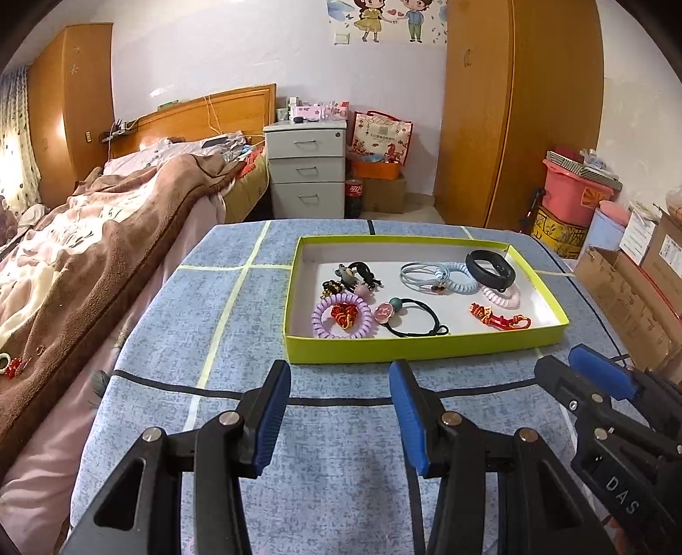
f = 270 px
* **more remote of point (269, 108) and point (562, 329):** point (269, 108)
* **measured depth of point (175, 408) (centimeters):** 16
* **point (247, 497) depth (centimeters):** 12
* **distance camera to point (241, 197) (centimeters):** 103
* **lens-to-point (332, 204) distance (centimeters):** 138
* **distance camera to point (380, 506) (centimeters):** 12
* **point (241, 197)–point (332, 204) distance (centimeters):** 50
